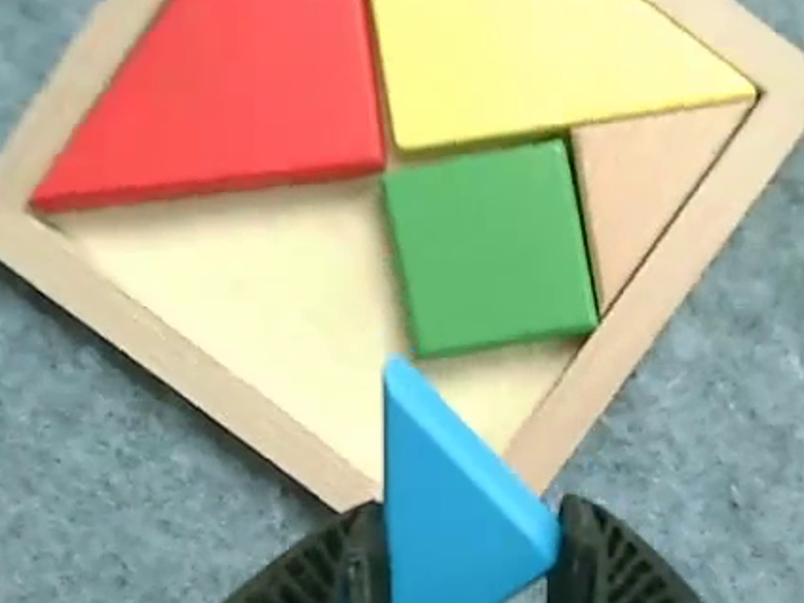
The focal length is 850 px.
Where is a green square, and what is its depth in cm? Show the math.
Location: (489, 248)
Edge pixels: (473, 153), (505, 344)
Apparent span = √((505 − 473)² + (344 − 153)²) = 194 px
Physical span ≈ 3.6 cm
Depth = focal length × physical span / apparent span = 850 × 3.6 / 194 = 15.8 cm
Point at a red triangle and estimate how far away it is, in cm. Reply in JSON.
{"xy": [232, 73], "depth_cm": 16.0}
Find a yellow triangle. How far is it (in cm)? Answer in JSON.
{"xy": [521, 16], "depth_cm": 15.8}
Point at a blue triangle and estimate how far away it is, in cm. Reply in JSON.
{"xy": [445, 522], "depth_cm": 11.2}
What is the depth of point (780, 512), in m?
0.17
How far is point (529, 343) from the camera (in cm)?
16.5
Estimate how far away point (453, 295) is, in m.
0.16
